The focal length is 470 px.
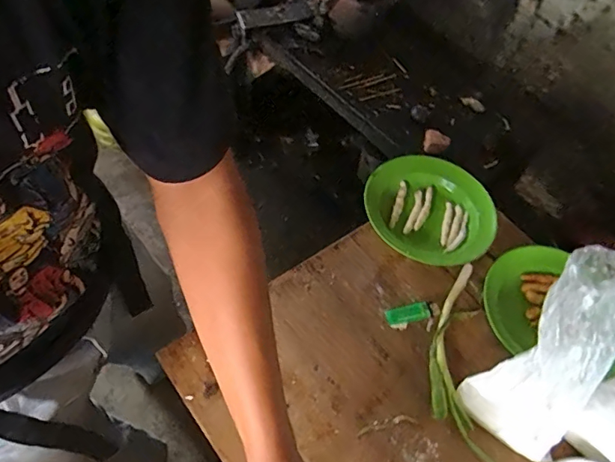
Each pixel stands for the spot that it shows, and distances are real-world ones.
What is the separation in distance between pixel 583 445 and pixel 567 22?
1.28 metres

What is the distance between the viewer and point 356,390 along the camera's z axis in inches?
24.61

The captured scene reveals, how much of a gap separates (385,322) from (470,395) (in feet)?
0.48

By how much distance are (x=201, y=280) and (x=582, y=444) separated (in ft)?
1.71

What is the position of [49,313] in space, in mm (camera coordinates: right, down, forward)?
(-196, 63, 353)

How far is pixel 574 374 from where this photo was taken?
527 mm

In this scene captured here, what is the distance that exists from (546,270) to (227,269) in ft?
1.85

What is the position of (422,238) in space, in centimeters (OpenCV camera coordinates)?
(18.4, 1.3, 76.8)

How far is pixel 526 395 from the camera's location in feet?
1.90

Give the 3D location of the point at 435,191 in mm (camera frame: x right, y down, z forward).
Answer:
(220, -66, 828)

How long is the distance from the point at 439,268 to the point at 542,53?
1.14 metres

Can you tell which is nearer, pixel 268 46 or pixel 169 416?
pixel 169 416

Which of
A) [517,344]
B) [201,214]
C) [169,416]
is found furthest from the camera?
[169,416]

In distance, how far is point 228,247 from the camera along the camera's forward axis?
0.38 metres

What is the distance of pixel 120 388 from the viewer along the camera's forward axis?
1321 millimetres

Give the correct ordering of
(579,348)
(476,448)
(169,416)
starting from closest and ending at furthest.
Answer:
(579,348), (476,448), (169,416)

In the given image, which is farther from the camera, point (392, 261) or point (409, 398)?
point (392, 261)

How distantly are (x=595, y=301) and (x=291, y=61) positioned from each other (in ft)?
3.96

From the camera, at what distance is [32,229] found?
0.29m

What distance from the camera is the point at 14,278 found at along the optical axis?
12.31 inches

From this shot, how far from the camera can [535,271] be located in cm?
74.6

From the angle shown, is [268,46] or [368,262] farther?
[268,46]

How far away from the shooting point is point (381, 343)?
667 millimetres
